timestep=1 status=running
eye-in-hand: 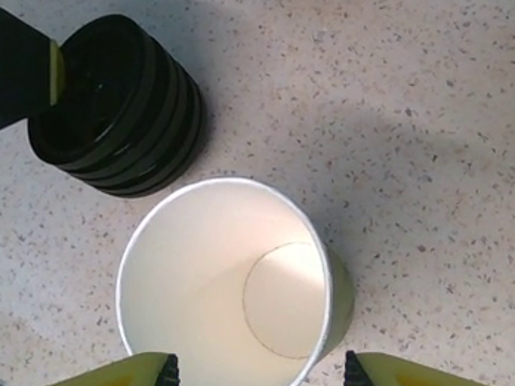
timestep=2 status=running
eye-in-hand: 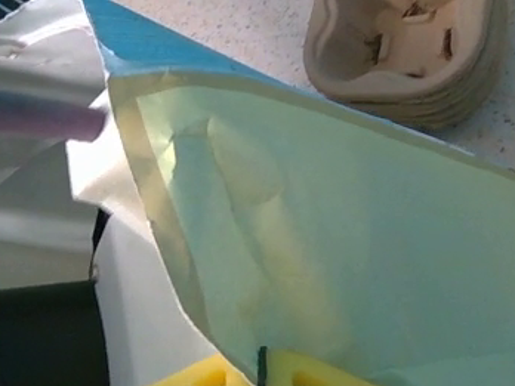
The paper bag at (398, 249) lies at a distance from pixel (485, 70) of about 21.4 cm.
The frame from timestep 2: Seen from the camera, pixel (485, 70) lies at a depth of 30.5 cm.
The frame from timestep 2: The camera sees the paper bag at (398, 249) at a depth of 12.7 cm.
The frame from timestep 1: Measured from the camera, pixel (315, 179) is 32.8 cm away.
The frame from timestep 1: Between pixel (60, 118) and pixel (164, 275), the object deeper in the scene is pixel (60, 118).
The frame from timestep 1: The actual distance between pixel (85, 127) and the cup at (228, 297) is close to 12.0 cm.
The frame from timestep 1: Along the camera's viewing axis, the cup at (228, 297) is 31.4 cm out.
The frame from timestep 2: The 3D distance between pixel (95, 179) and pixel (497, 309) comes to 10.5 cm.
